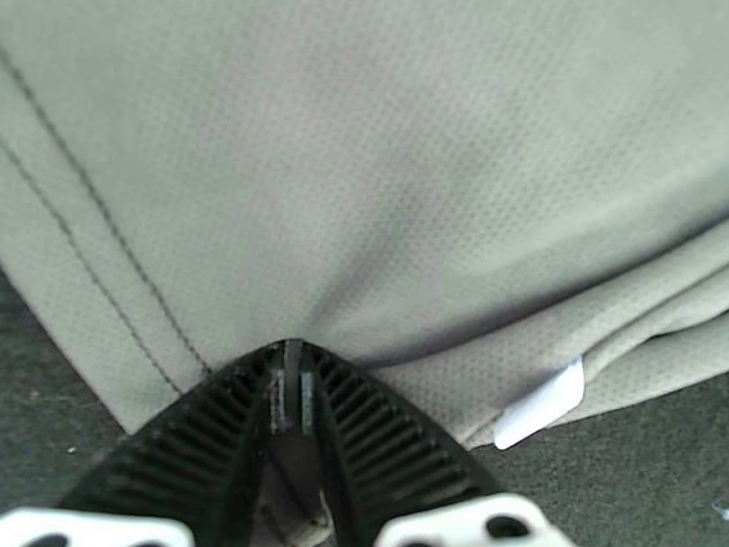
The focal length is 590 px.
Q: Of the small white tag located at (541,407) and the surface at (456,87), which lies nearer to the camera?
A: The surface at (456,87)
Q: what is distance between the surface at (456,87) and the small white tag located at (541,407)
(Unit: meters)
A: Roughly 0.085 m
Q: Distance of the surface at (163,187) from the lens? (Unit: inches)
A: Roughly 5.2 in
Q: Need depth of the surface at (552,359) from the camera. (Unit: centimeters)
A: Roughly 15.3 cm
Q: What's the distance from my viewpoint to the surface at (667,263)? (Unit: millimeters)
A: Roughly 152 mm
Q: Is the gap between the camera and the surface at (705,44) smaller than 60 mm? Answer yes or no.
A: No
